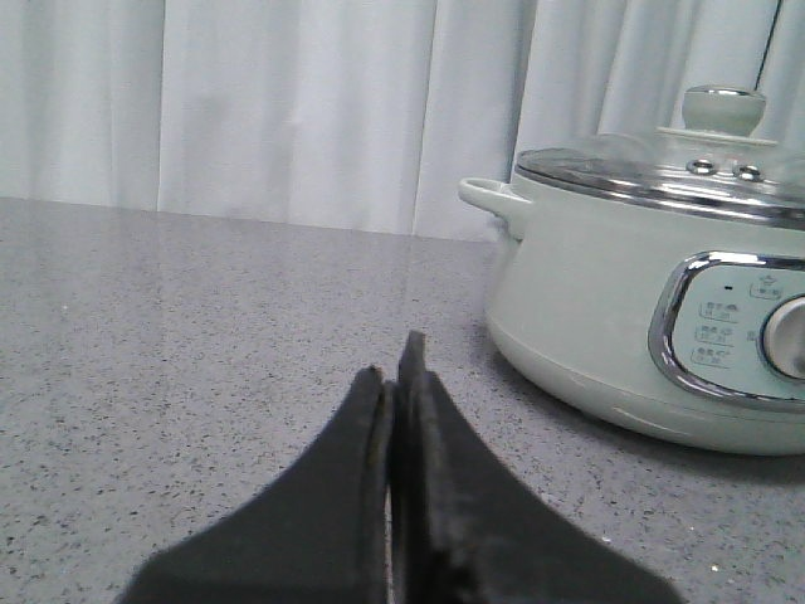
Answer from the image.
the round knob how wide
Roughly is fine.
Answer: 0.03 m
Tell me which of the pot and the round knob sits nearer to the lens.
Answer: the pot
